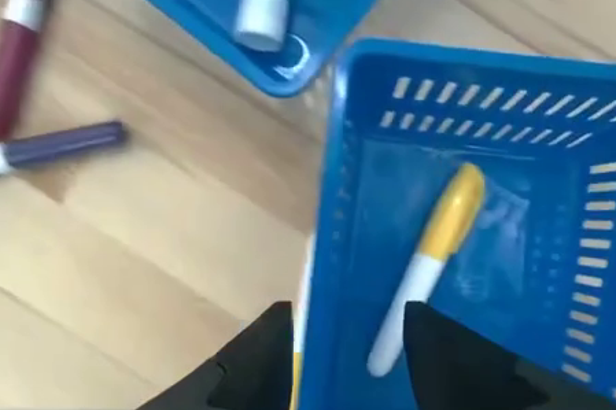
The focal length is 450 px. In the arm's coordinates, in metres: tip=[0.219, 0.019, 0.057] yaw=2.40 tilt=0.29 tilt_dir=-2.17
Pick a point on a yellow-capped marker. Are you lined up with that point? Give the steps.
Yellow-capped marker: pixel (452, 218)
Where the gripper would land: (340, 275)
Gap right in the image ≈ 0.041 m
Gap up in the image ≈ 0.022 m
Image right, in the arm's axes = (cos(yaw), sin(yaw)) = (cos(2.40), sin(2.40)) = (-0.737, 0.675)
Image up, in the arm's axes = (-sin(yaw), cos(yaw)) = (-0.675, -0.737)
Move = gap right · image right + gap up · image up = 0.041 · (-0.737, 0.675) + 0.022 · (-0.675, -0.737) = (-0.045, 0.011) m
Goal = tip + move = (0.219, 0.019) + (-0.045, 0.011) = (0.174, 0.030) m
Length of the move = √((-0.045)² + 0.011²) = 0.046 m
Lined up (within 0.02 m)? 0.046 ≥ 0.02, so no
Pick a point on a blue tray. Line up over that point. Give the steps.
Blue tray: pixel (327, 13)
Where the gripper would land: (340, 275)
Gap right in the image ≈ -0.006 m
Gap up in the image ≈ 0.104 m
Image right, in the arm's axes = (cos(yaw), sin(yaw)) = (cos(2.40), sin(2.40)) = (-0.737, 0.675)
Image up, in the arm's axes = (-sin(yaw), cos(yaw)) = (-0.675, -0.737)
Move = gap right · image right + gap up · image up = -0.006 · (-0.737, 0.675) + 0.104 · (-0.675, -0.737) = (-0.066, -0.081) m
Goal = tip + move = (0.219, 0.019) + (-0.066, -0.081) = (0.153, -0.062) m
Length of the move = √((-0.066)² + (-0.081)²) = 0.104 m
Lined up already (within 0.02 m)? 0.104 ≥ 0.02, so no
